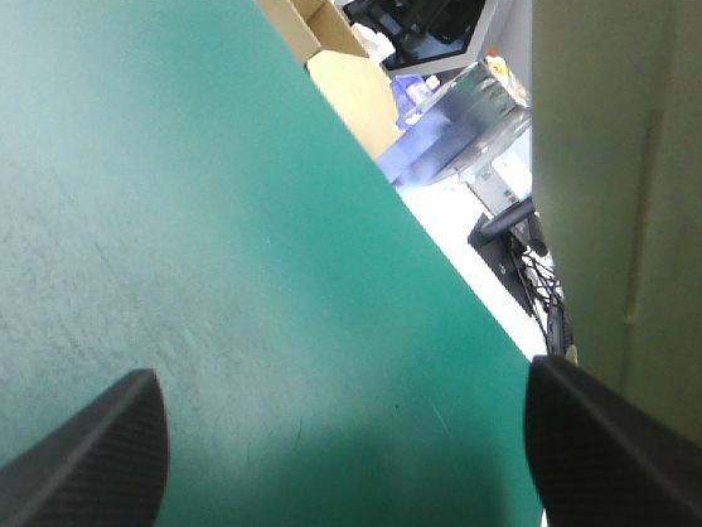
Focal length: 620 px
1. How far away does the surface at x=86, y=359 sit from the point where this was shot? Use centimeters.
approximately 35.6 centimeters
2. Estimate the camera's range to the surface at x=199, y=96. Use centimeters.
approximately 62.5 centimeters
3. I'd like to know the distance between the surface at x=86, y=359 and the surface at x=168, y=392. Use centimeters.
approximately 5.5 centimeters
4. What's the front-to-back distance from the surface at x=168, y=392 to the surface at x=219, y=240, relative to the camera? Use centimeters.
approximately 12.6 centimeters
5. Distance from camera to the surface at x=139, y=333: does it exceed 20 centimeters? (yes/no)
yes
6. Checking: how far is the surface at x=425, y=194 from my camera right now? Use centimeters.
approximately 152.1 centimeters
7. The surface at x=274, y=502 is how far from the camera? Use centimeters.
approximately 40.0 centimeters
